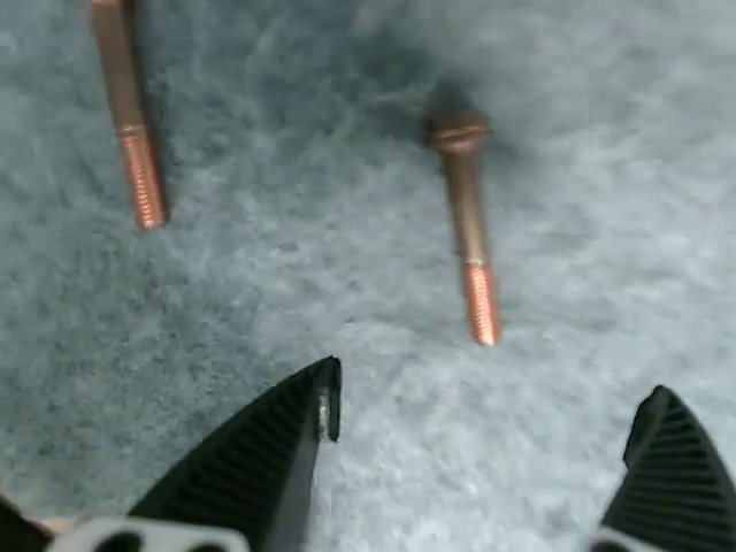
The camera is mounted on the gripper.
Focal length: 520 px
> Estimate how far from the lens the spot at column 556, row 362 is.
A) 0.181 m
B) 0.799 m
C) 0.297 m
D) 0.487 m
A)
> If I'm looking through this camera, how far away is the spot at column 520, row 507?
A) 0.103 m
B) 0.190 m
B)
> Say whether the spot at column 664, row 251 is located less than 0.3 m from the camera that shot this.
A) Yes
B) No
A)
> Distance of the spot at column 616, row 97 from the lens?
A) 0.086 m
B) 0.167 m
B)
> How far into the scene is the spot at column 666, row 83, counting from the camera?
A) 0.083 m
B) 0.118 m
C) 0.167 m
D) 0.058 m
C)
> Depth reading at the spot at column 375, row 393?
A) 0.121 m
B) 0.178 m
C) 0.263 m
B)
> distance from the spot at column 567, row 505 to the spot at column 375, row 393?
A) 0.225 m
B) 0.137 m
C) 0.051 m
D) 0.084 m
D)
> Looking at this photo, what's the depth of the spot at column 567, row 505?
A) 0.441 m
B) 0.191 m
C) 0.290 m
B)
